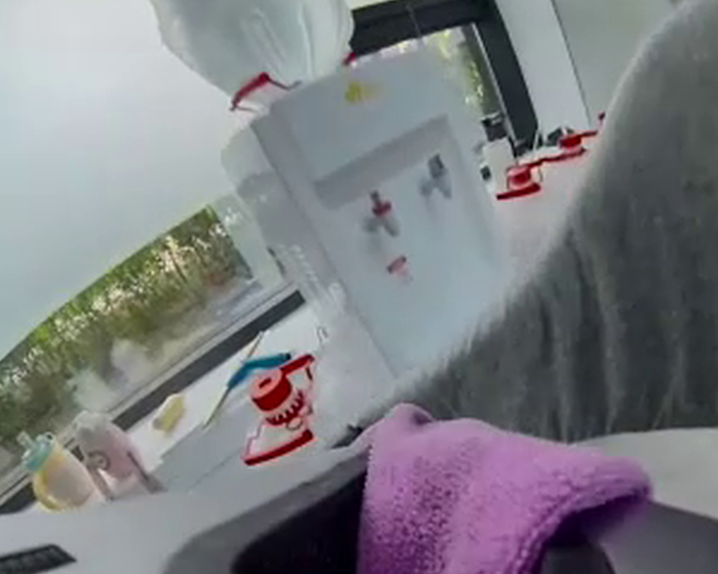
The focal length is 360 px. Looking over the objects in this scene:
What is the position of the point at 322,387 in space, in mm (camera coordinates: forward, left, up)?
(573, 59, -161)

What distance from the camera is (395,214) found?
48.0 centimetres

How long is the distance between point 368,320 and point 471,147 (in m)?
0.315

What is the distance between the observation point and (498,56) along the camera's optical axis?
4.291 ft

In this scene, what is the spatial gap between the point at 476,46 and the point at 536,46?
0.283m

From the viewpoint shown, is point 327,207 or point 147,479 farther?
point 147,479

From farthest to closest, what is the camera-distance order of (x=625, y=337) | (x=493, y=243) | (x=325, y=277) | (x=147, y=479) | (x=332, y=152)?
(x=147, y=479), (x=493, y=243), (x=325, y=277), (x=332, y=152), (x=625, y=337)

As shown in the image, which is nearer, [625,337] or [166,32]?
[625,337]

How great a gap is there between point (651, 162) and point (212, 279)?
46.83 inches

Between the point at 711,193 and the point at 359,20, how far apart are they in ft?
4.039

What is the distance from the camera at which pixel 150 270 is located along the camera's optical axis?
104.3 cm

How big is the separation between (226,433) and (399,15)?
1399 millimetres

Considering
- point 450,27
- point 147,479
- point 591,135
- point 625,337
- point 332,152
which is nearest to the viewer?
point 625,337

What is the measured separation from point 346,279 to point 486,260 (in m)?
0.271

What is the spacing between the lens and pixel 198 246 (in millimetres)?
1096

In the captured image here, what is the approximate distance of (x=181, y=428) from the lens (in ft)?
2.672

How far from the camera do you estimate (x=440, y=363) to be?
0.222m

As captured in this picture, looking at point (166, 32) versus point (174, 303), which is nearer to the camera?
point (166, 32)

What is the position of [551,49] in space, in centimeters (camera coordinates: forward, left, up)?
(111.3, -71.9, 91.9)

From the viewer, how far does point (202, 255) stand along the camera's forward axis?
1.116 meters

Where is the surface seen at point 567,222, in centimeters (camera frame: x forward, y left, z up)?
(18.8, -12.1, 3.8)

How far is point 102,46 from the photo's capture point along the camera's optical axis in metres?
0.789

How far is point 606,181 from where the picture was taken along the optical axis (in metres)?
0.166
